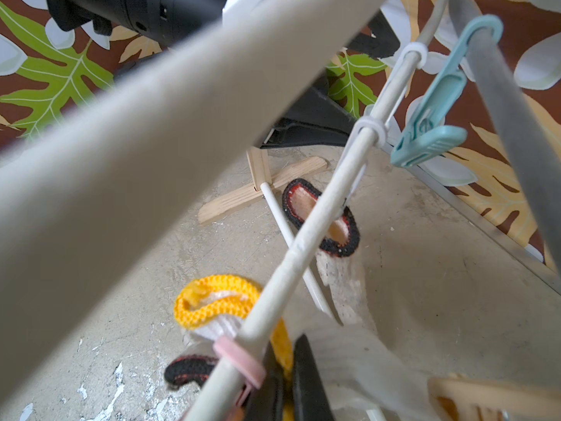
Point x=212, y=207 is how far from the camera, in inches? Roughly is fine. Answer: 16 inches
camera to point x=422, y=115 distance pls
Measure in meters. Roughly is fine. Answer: 0.13 meters
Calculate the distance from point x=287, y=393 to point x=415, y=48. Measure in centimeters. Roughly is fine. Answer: 16 centimeters
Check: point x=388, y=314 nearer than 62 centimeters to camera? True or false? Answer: true
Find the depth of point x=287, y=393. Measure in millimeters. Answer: 75 millimeters
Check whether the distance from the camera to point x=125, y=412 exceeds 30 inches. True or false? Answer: false
